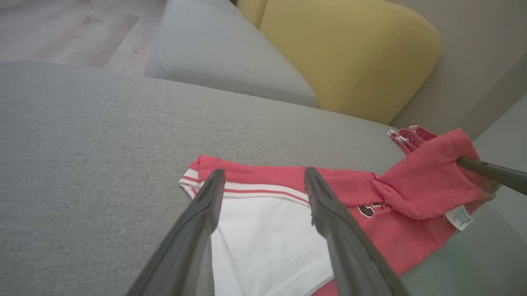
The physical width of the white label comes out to 1.0 inches.
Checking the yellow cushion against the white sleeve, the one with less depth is the white sleeve.
